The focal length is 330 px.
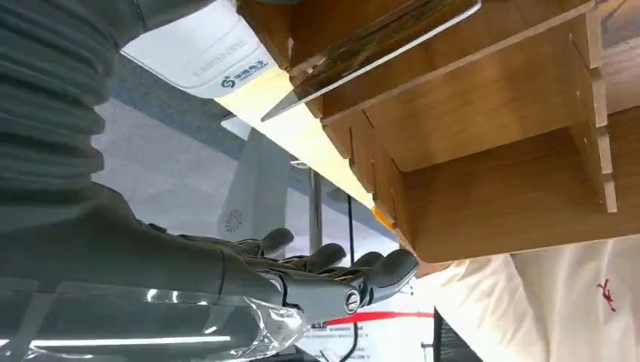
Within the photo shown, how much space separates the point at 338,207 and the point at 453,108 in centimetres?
245.9

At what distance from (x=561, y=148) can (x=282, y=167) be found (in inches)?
51.10

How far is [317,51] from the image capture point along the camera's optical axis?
0.401 feet

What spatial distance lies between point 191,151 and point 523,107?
5.980ft

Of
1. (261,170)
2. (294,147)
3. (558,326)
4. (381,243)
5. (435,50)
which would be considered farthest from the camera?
(381,243)

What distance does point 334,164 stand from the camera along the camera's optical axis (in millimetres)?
372

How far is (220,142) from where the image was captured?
1.722 metres

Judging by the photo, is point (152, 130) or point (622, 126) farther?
point (152, 130)

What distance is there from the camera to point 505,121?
0.576ft

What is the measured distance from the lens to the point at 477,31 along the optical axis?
11.1 cm

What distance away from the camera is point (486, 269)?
557mm

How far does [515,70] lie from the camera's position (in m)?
0.153

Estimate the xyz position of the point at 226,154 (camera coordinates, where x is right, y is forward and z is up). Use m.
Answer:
(-0.526, 1.829, 0.163)

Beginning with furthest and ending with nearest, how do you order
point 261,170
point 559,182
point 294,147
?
point 261,170
point 294,147
point 559,182

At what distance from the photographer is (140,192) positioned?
223.5 centimetres

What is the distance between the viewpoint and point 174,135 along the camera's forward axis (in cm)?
165.0

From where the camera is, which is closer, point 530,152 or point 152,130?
point 530,152

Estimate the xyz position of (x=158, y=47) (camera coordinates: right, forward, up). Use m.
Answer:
(-0.088, 0.175, 0.074)

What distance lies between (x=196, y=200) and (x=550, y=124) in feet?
8.089

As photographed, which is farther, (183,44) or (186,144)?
(186,144)

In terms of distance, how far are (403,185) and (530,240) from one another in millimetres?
77

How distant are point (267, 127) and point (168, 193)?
7.216 ft

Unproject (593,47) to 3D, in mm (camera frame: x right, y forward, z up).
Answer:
(86, 102, 43)
